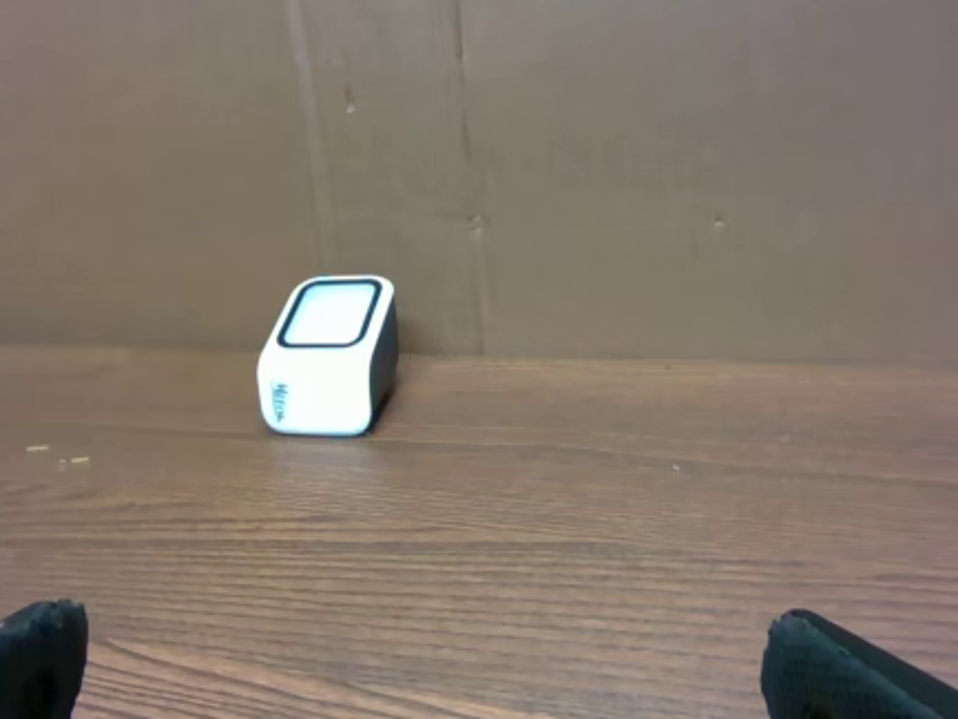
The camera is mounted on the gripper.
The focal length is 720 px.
1. What's the distance to the scanner from the camera position?
(A) 31.6cm (B) 89.3cm (C) 53.1cm
(C)
2. Which way should the end effector shift to line up with the scanner, left or right?
(A) right (B) left
(B)
